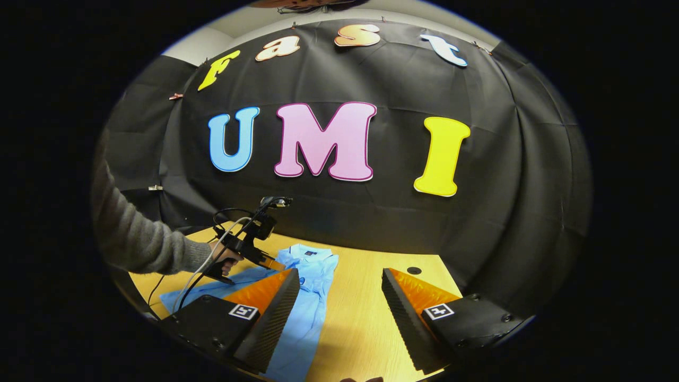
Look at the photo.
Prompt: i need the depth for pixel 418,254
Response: ~62.2cm.

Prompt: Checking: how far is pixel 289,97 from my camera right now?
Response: ~49.6cm.

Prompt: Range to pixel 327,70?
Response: ~44.6cm.

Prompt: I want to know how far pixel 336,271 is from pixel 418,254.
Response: ~36.8cm.

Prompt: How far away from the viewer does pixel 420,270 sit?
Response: ~49.4cm.

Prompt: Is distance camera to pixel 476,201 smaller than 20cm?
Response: Nope.

